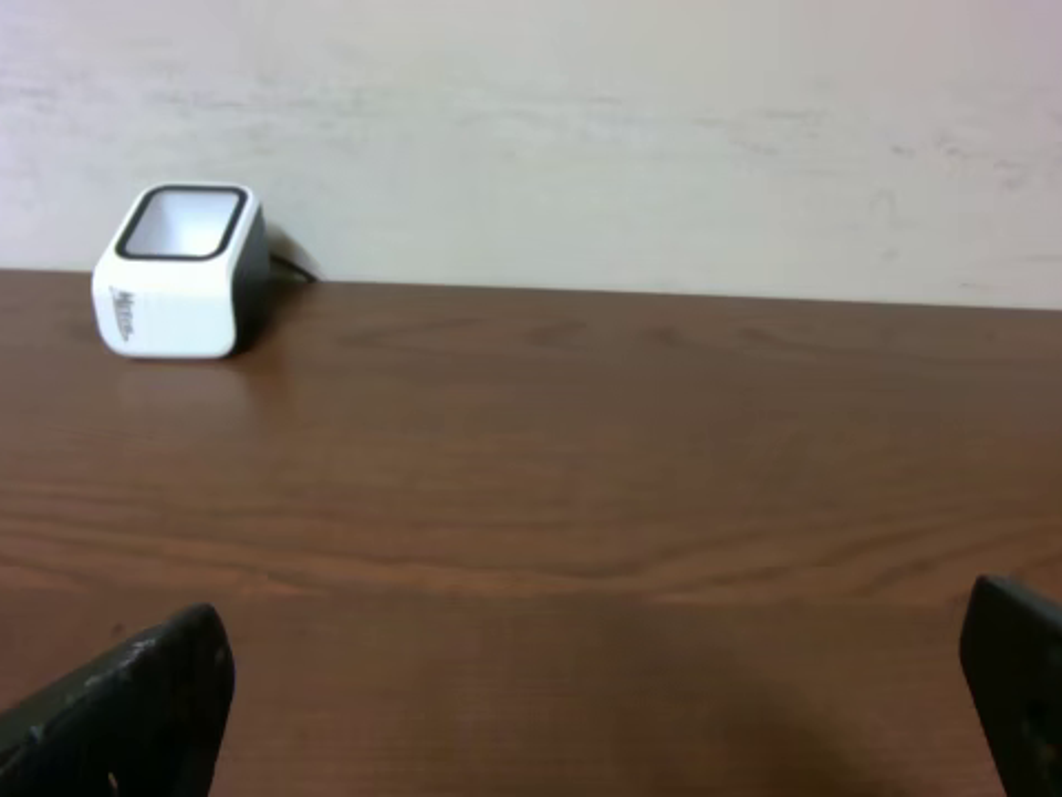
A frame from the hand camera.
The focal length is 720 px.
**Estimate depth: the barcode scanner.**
Approximately 44.7 centimeters

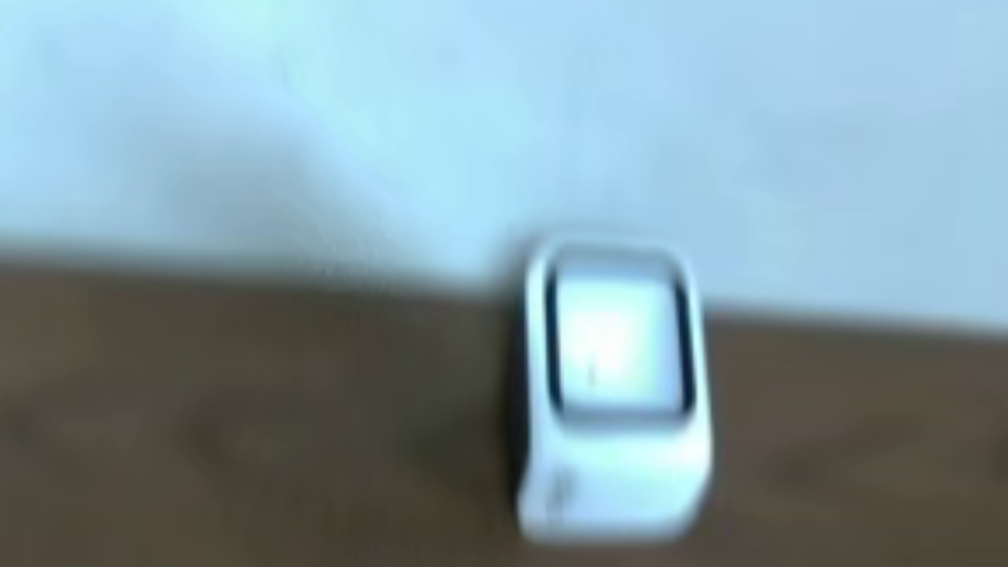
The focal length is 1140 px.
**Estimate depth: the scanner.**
Approximately 52.5 centimeters

